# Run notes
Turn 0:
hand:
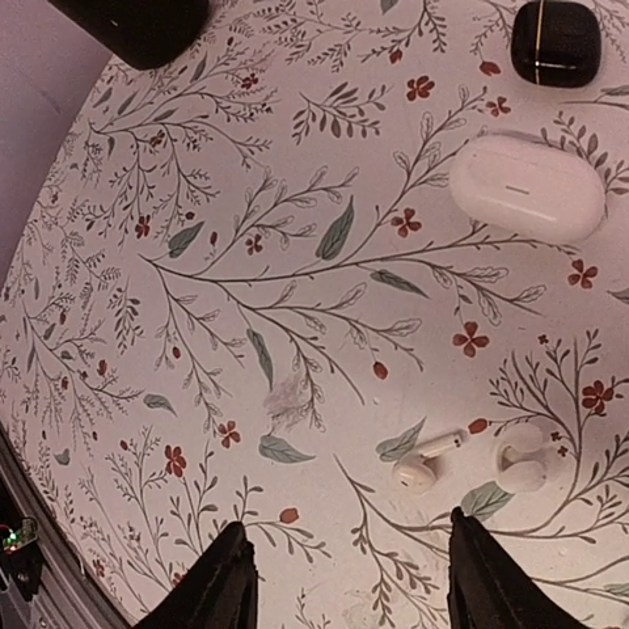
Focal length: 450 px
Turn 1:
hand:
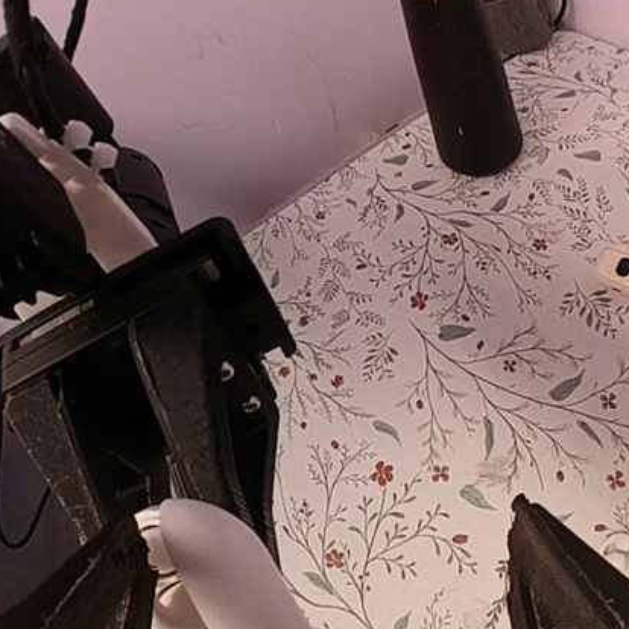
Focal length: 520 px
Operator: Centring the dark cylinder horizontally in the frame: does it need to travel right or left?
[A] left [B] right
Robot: A
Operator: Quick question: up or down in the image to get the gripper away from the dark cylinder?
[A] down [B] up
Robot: A
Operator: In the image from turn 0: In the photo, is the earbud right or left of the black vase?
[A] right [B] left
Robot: A
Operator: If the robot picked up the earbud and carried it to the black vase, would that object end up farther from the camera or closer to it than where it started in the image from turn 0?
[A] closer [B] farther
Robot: B
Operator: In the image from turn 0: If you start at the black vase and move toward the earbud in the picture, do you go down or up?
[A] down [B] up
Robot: A
